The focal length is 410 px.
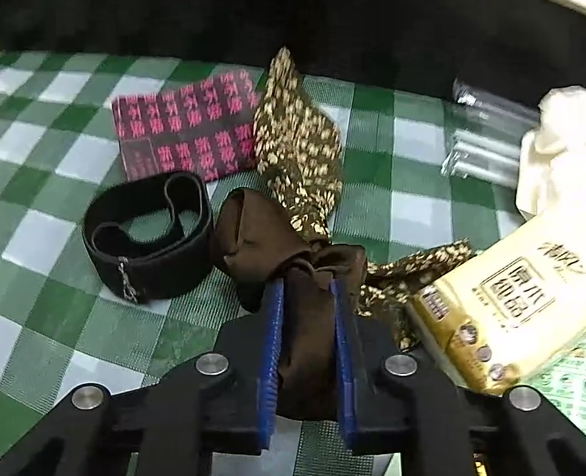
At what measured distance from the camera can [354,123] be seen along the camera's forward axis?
0.227m

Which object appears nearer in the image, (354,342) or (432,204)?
(354,342)

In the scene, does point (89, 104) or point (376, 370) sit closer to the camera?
point (376, 370)

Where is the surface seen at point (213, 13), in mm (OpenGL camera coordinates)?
(-52, 140, -225)

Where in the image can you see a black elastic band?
(146, 236)

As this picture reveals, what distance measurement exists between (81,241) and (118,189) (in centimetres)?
3.4

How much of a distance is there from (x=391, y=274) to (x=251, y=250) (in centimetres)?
6.3

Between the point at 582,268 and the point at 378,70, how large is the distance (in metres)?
0.176

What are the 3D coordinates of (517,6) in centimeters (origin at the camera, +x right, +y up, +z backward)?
(13.3, 13.3, -18.3)

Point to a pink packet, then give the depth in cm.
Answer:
[186, 130], 19.3 cm

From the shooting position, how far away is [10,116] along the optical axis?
0.214m

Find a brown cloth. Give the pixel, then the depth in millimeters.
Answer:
(300, 282), 117 millimeters

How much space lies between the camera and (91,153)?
202 mm

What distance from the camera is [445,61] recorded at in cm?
22.4

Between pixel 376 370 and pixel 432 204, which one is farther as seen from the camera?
pixel 432 204

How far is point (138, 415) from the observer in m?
0.073

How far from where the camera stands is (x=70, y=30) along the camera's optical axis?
24.5cm

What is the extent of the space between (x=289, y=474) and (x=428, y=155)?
0.581ft

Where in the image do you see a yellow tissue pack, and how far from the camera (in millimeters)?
(513,315), 124 millimeters

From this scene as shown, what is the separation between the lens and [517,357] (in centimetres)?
11.6

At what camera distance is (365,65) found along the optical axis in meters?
0.238
